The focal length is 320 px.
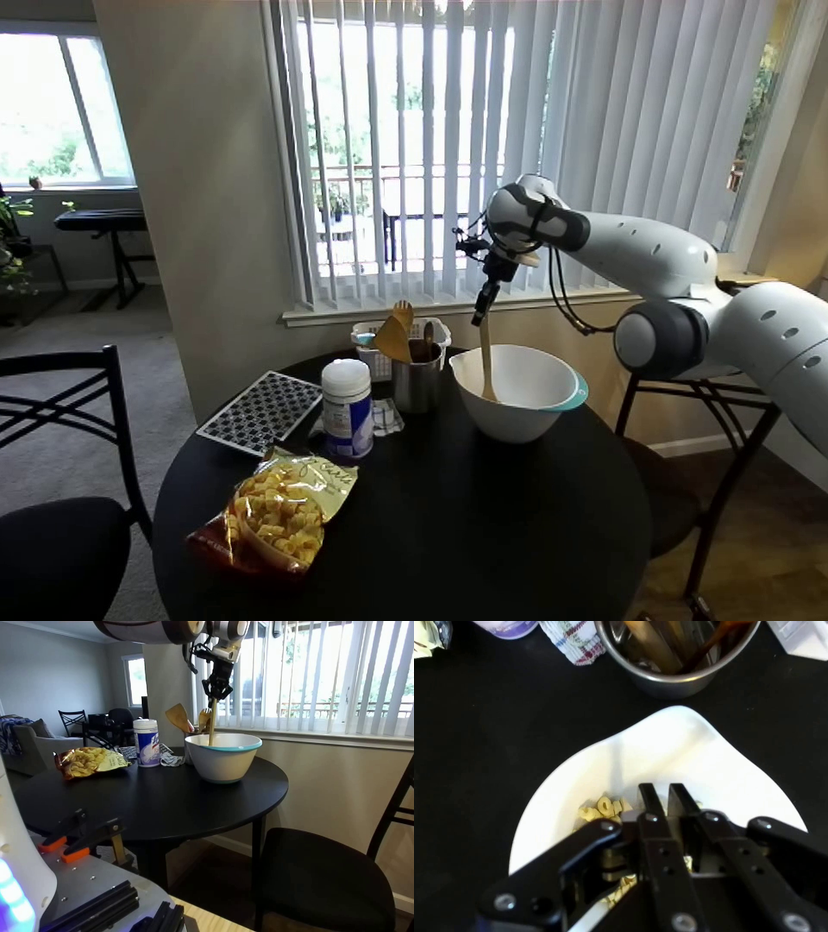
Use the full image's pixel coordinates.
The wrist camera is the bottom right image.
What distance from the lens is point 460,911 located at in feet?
1.670

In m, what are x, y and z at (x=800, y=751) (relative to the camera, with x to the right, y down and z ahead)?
(0.230, -0.032, 0.416)

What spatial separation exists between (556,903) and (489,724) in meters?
0.440

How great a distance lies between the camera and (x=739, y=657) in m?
0.426

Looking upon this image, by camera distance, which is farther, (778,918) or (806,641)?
(806,641)

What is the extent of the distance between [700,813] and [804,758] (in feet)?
1.148

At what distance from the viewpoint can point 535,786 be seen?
0.469 m

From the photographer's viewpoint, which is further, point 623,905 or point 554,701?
point 554,701

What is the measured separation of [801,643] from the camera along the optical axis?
36.8 centimetres

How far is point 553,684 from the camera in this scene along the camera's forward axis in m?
0.456

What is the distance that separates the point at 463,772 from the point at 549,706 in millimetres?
171

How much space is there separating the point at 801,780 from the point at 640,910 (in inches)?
15.92

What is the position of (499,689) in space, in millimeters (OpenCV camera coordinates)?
(-181, -129, 466)

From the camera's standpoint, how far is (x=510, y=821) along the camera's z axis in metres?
0.481

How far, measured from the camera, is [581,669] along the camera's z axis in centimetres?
45.0

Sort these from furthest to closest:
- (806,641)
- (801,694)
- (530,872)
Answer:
(801,694) > (806,641) > (530,872)

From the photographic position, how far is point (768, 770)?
423 mm
